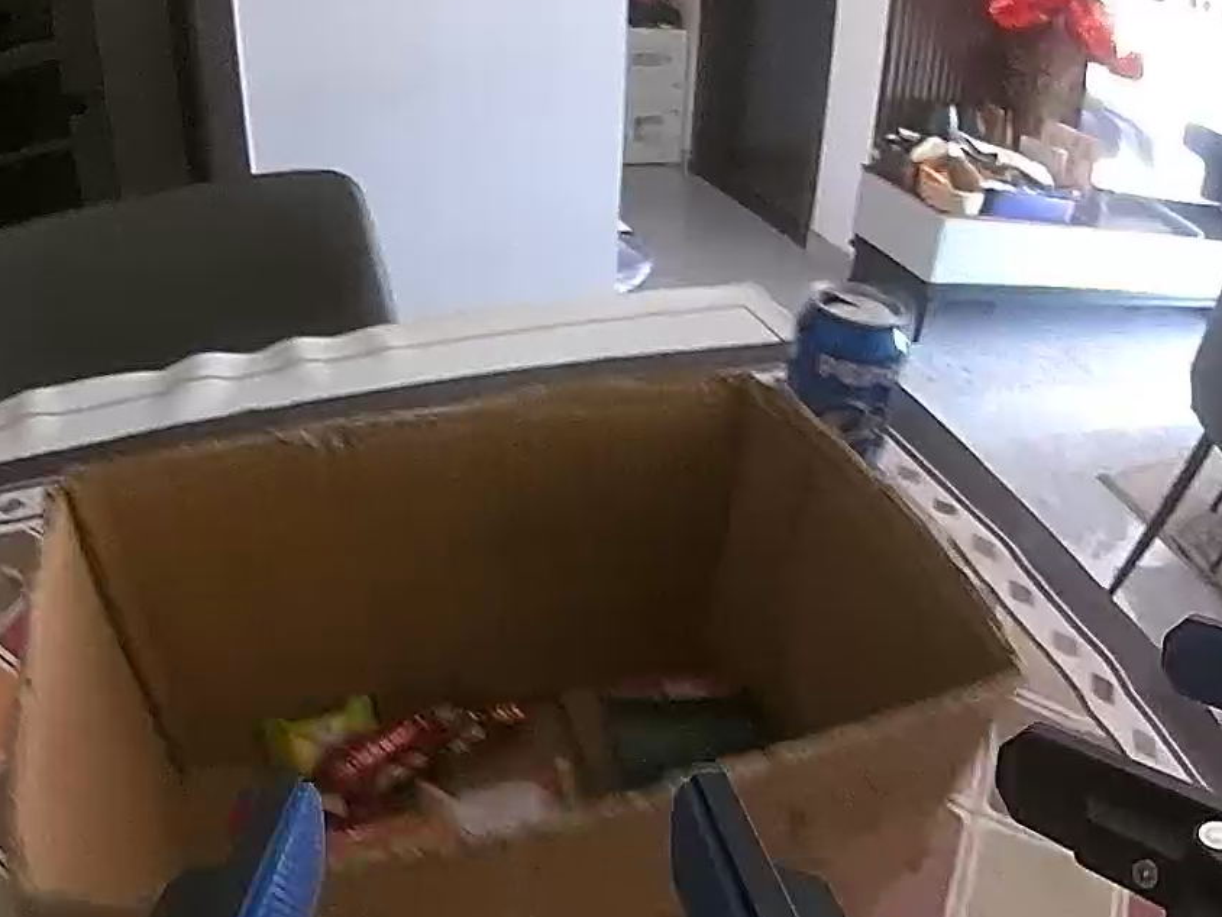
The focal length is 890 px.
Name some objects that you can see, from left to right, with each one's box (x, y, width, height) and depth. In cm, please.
red snack package: [313, 704, 213, 116], 30.1 cm
cardboard box: [623, 107, 62, 58], 332.3 cm
cardboard box: [628, 28, 61, 69], 307.5 cm
blue soda can: [789, 285, 122, 168], 42.0 cm

